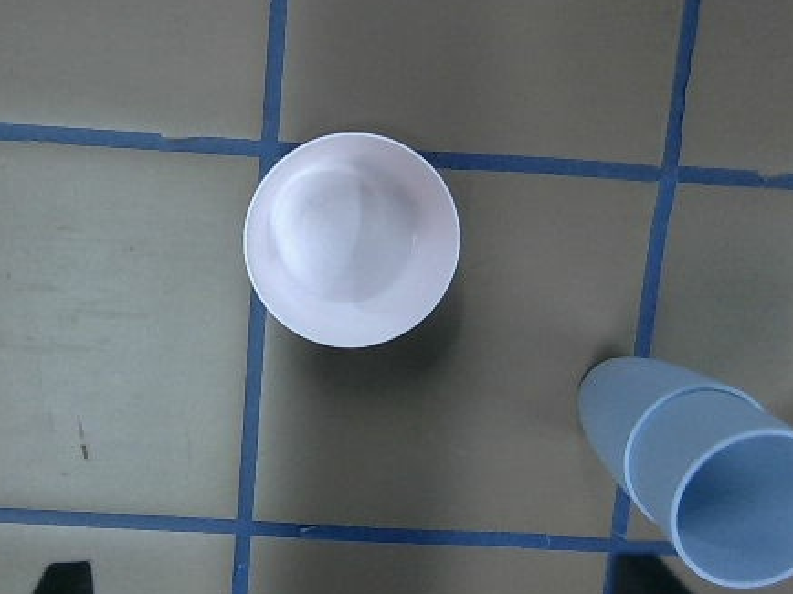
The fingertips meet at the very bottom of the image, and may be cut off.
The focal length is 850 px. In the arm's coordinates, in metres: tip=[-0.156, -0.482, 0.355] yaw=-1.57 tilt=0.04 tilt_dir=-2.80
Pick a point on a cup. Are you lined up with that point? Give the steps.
Cup: at (744, 492)
Where the gripper would land: (293, 283)
Gap right in the image ≈ 0.225 m
Gap up in the image ≈ -0.093 m
Image right, in the arm's axes = (cos(yaw), sin(yaw)) = (cos(-1.57), sin(-1.57)) = (0.001, -1.000)
Image up, in the arm's axes = (-sin(yaw), cos(yaw)) = (1.000, 0.001)
Move = gap right × image right + gap up × image up = 0.225 × (0.001, -1.000) + (-0.093) × (1.000, 0.001) = (-0.093, -0.225) m
New position = tip + move = (-0.156, -0.482) + (-0.093, -0.225) = (-0.249, -0.707) m
Length of the move = √((-0.093)² + (-0.225)²) = 0.243 m
Lined up (within 0.02 m)? 0.243 ≥ 0.02, so no
